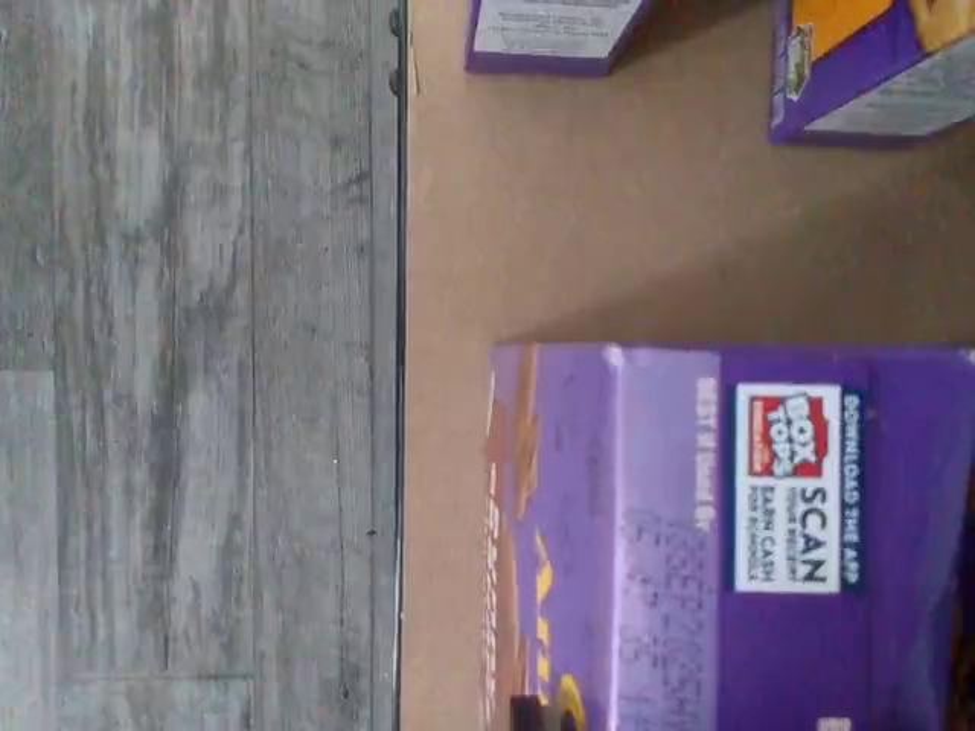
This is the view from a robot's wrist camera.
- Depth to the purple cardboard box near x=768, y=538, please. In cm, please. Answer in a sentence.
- Its depth is about 10.9 cm.
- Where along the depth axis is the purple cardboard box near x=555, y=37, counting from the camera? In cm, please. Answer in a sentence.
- I'd say 26.8 cm.
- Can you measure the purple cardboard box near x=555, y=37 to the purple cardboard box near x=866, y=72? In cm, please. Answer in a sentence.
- The distance is about 8.6 cm.
